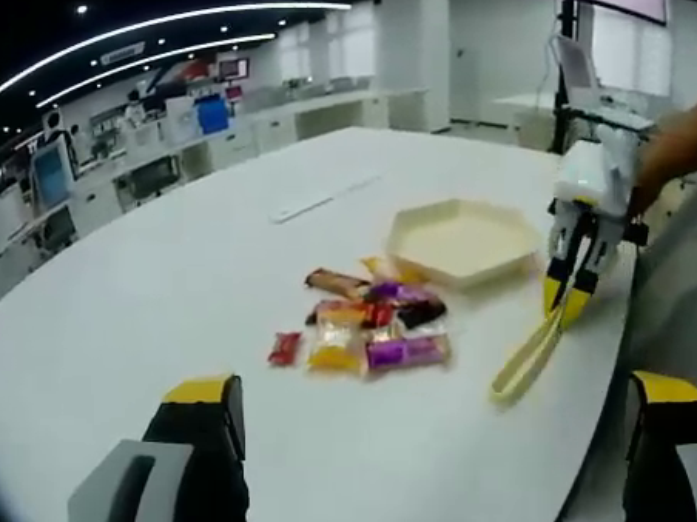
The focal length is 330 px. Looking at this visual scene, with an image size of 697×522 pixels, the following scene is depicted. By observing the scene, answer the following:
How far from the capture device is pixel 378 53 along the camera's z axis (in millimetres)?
4314

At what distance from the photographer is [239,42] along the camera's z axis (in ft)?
18.86

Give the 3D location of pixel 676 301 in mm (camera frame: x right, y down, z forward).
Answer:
(362, 56, 227)

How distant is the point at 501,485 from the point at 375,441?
0.11 m

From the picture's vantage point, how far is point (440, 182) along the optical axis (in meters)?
0.69

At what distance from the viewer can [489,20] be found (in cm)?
362.0

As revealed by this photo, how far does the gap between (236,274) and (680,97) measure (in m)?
5.05

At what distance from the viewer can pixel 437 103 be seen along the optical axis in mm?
4239

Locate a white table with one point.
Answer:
(144,291)

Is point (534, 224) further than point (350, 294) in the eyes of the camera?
Yes

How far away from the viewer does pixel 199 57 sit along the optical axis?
5.46 m

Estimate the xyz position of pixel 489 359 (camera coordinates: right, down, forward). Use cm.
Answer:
(13.0, 9.7, 28.0)

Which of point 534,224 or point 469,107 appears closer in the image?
point 534,224

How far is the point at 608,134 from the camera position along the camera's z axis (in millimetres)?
195

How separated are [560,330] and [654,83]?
4.79m

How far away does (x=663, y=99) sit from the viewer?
2305 millimetres

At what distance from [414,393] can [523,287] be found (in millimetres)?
198

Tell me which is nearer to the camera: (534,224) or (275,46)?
(534,224)
